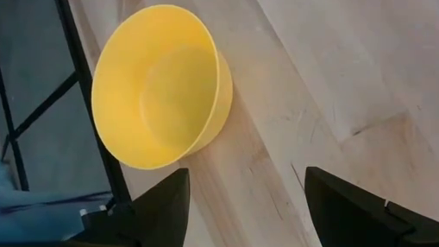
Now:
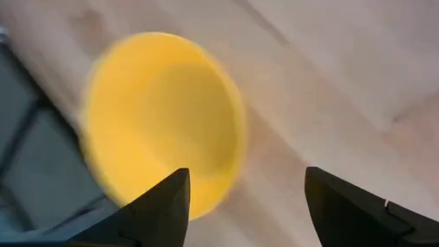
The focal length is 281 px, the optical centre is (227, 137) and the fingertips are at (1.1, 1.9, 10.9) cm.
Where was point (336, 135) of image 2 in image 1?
[301, 135]
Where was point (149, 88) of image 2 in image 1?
[159, 58]
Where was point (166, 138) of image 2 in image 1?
[161, 107]
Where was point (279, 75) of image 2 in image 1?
[268, 70]
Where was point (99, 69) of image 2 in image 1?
[120, 25]
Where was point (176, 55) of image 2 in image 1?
[188, 33]
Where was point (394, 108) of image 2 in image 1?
[355, 122]
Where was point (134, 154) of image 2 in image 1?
[129, 112]
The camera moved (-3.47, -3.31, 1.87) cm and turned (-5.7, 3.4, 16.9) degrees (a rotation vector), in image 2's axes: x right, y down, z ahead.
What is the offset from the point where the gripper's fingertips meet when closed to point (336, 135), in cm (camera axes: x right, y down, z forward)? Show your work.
In image 1: (301, 135)
Lens distortion: small
Corrected for the turn = (301, 135) rotated by (5.7, -3.4, -16.9) degrees = (276, 89)
Disparity in x = 276 - 336 = -60 px
Pixels from centre = 276 - 227 = 49 px
Depth = (focal length * move right - pixels from centre * move ahead) / disparity = (281 * (-3.47) - 49 * 1.87) / (-60) = (-975.07 - 91.63) / (-60) = -1066.7 / (-60) = 17.8 cm
Right of the camera = (x - centre x) * depth / focal length = (336 - 227) * 17.8 / 281 = 6.9 cm
Down from the camera = (y - centre y) * depth / focal length = (135 - 137) * 17.8 / 281 = -0.1 cm
Offset = (right, down, depth) - fingertips = (6.9, -0.1, 17.8) - (1.1, 1.9, 10.9) = (5.8, -2.0, 6.9) cm
Between the fingers? no
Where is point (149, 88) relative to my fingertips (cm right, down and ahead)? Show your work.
In image 1: (159, 58)
Lens distortion: small
Corrected for the turn = (159, 58) rotated by (5.7, -3.4, -16.9) degrees = (114, 53)
Disparity in x = 114 - 149 = -35 px
Pixels from centre = 114 - 227 = -113 px
Depth = (focal length * move right - pixels from centre * move ahead) / disparity = (281 * (-3.47) - (-113) * 1.87) / (-35) = (-975.07 - (-211.31)) / (-35) = -763.76 / (-35) = 21.8 cm
Right of the camera = (x - centre x) * depth / focal length = (149 - 227) * 21.8 / 281 = -6.1 cm
Down from the camera = (y - centre y) * depth / focal length = (88 - 137) * 21.8 / 281 = -3.8 cm
Offset = (right, down, depth) - fingertips = (-6.1, -3.8, 21.8) - (1.1, 1.9, 10.9) = (-7.2, -5.7, 10.9) cm
Between the fingers? no
